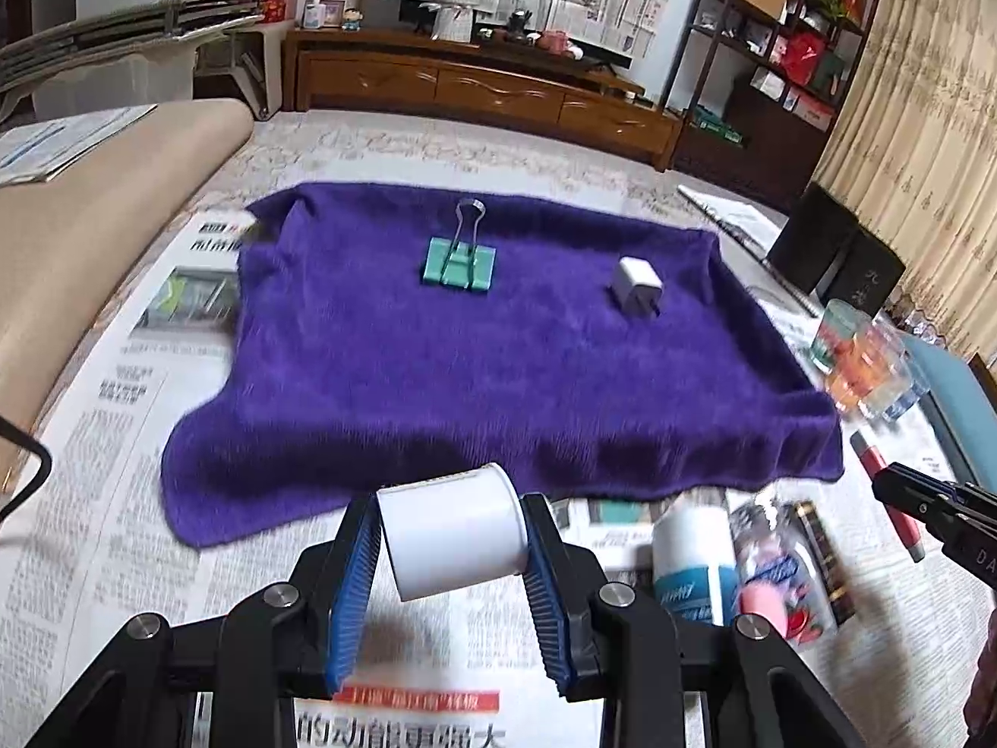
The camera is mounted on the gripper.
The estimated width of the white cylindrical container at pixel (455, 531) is 3.4 cm.
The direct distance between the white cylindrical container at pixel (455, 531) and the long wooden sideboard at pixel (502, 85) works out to 208.7 cm.
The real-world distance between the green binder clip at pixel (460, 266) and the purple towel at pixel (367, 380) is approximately 10.2 cm.
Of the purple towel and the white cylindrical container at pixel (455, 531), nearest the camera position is the white cylindrical container.
